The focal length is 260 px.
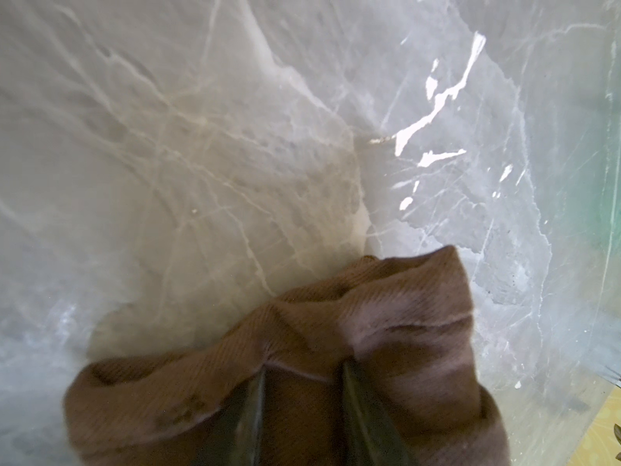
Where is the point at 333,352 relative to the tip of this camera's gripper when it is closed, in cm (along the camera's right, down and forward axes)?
(1.2, -1.2, -1.1)

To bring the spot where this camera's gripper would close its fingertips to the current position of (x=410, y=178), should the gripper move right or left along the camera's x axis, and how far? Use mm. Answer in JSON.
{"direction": "right", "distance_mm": 45}

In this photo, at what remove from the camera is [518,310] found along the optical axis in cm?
19.7

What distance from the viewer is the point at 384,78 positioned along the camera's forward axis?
0.09 meters

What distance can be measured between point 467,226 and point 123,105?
14.8 cm

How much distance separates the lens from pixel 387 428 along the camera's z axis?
0.07 metres

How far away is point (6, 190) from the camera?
0.180 ft

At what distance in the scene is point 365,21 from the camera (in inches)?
3.14

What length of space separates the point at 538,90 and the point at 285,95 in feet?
0.41

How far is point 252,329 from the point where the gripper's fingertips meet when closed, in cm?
2.8

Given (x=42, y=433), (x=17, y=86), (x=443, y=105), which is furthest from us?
(x=443, y=105)

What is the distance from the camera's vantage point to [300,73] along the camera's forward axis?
0.252 ft

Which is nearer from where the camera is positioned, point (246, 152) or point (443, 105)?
point (246, 152)

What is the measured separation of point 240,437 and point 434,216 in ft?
0.36

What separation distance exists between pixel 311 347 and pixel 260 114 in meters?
0.07

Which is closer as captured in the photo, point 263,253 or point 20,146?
point 20,146

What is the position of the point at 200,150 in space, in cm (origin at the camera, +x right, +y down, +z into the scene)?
(-3.1, -2.2, 7.2)

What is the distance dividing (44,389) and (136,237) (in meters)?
0.05

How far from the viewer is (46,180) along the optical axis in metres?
0.06

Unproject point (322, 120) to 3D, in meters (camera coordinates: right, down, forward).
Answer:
(0.004, -0.034, 0.084)

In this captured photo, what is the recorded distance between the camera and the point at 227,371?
76 millimetres

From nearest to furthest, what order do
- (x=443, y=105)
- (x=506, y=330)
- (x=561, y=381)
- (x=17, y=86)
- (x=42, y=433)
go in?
1. (x=17, y=86)
2. (x=42, y=433)
3. (x=443, y=105)
4. (x=506, y=330)
5. (x=561, y=381)

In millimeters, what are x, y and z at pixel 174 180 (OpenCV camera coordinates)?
(-38, -14, 71)

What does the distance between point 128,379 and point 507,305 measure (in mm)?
218

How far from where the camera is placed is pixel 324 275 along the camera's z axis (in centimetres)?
10.4

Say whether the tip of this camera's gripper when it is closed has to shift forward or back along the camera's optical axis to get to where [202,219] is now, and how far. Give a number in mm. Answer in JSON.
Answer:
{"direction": "back", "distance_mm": 19}

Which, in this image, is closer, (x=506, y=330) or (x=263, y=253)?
(x=263, y=253)
